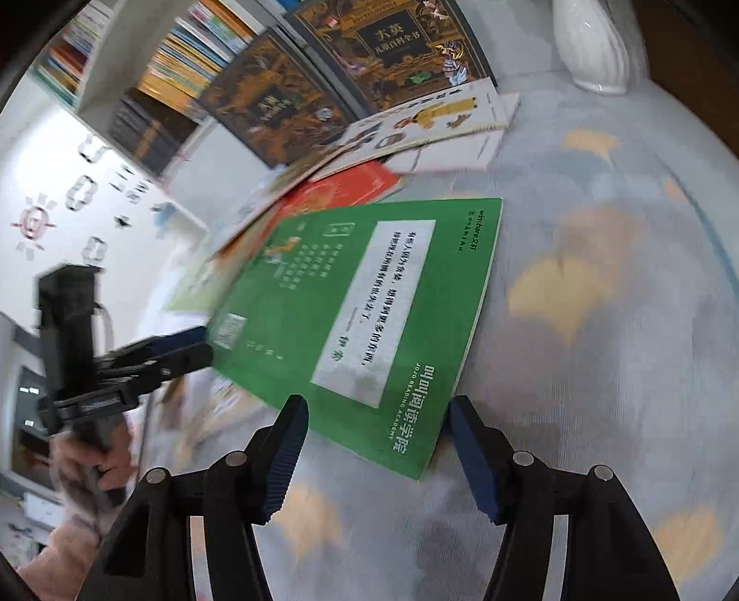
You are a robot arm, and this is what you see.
how much further back is point (258,542) compared to the counter seen at (607,323)
A rough figure will do. Spell it out. -> Three centimetres.
How far from the camera would you say point (427,138) is? A rough figure will do. Spell it out. -> Twenty-five centimetres.
How far do you reckon point (258,542) is from the counter seen at (607,323)? A rough figure will do. Spell it out. -> Twenty-four centimetres.
